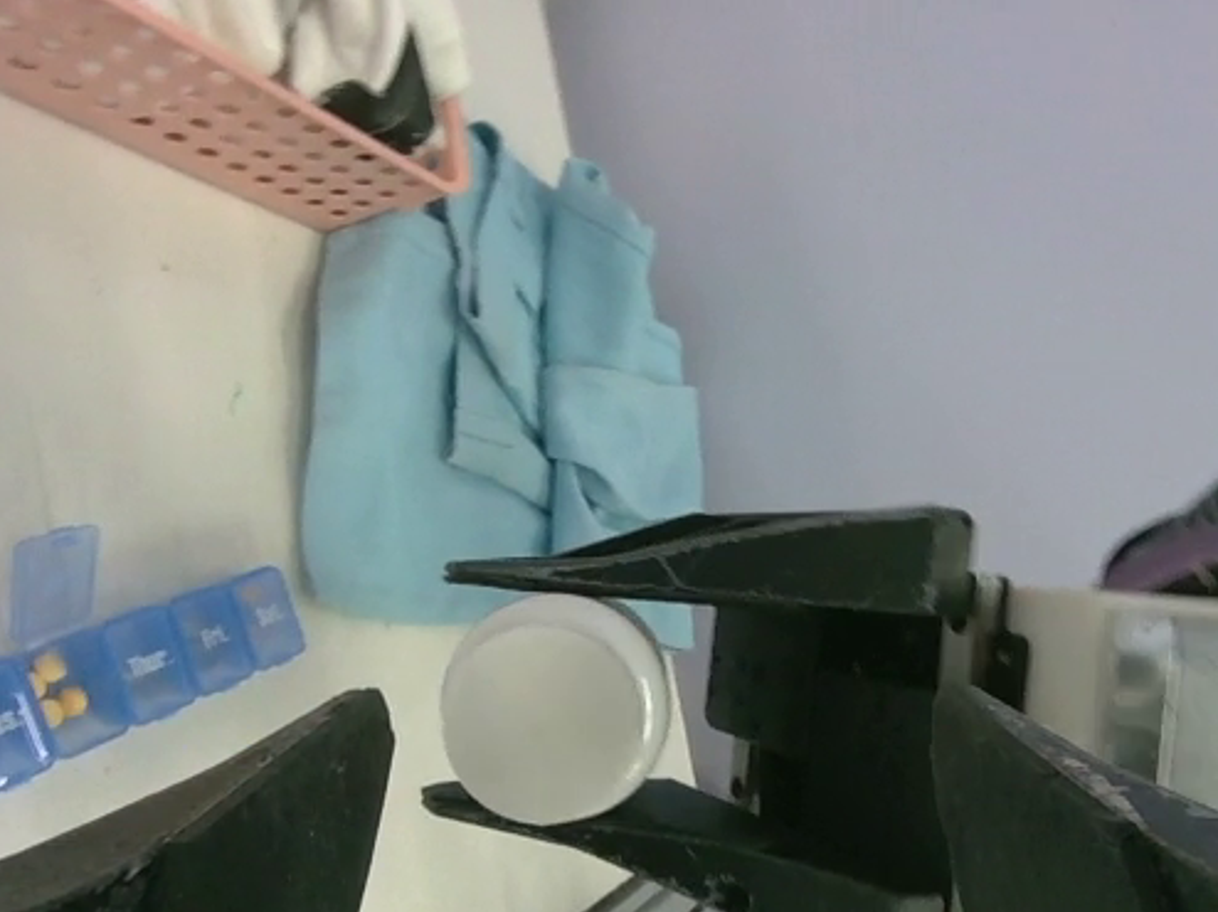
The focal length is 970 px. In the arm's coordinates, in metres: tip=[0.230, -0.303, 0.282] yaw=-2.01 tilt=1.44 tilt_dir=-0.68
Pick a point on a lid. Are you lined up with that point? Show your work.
Lid: pixel (50, 568)
Going straight down, the gripper lands: left of the picture
Error right in the picture ≈ 0.023 m
Error up in the picture ≈ 0.085 m
Picture right, in the arm's axes = (cos(yaw), sin(yaw)) = (cos(-2.01), sin(-2.01)) = (-0.425, -0.905)
Picture up, in the arm's axes = (-sin(yaw), cos(yaw)) = (0.905, -0.425)
Move = error right × picture right + error up × picture up = 0.023 × (-0.425, -0.905) + 0.085 × (0.905, -0.425) = (0.067, -0.057) m
New position = tip + move = (0.230, -0.303) + (0.067, -0.057) = (0.297, -0.360) m
Distance to move = √(0.067² + (-0.057)²) = 0.088 m
Lined up (within 0.02 m)? 0.088 ≥ 0.02, so no
